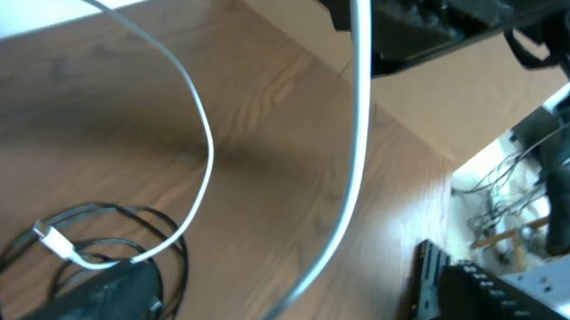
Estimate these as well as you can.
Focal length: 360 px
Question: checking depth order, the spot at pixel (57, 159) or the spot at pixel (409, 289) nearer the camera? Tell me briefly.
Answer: It's the spot at pixel (57, 159).

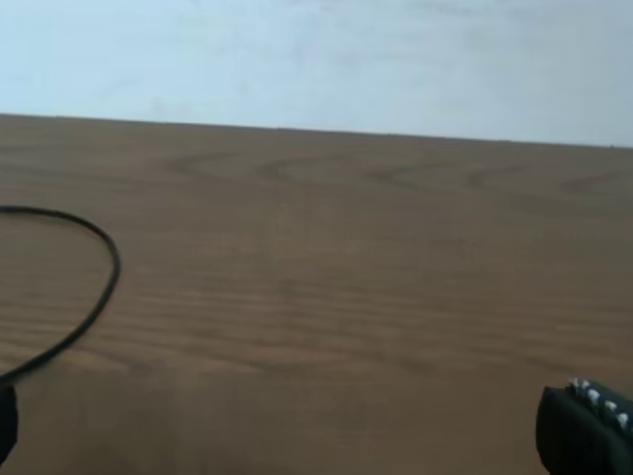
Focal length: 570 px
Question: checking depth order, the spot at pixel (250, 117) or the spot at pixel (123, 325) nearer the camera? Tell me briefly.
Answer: It's the spot at pixel (123, 325).

